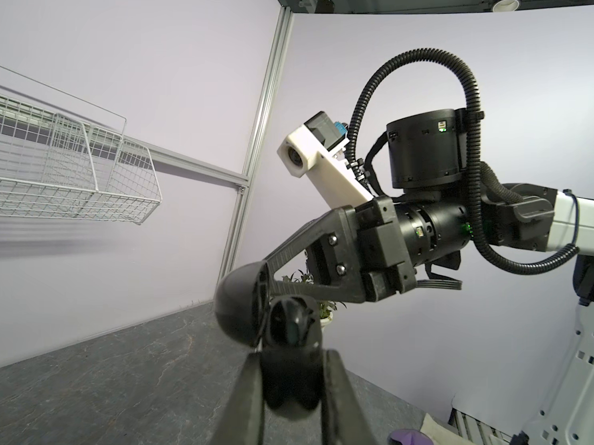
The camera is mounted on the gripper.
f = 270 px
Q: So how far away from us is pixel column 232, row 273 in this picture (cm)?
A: Pixel column 232, row 273 appears at a camera distance of 10.0 centimetres.
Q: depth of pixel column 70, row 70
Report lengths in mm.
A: The z-distance from the camera to pixel column 70, row 70 is 412 millimetres.
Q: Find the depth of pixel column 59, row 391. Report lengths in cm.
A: The distance from the camera to pixel column 59, row 391 is 40.6 centimetres.
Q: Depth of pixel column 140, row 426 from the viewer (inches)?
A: From the lens, pixel column 140, row 426 is about 15.5 inches away.
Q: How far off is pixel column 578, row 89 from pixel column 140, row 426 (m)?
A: The distance separating pixel column 140, row 426 and pixel column 578, row 89 is roughly 1.038 metres.
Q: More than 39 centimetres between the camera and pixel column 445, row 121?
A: no
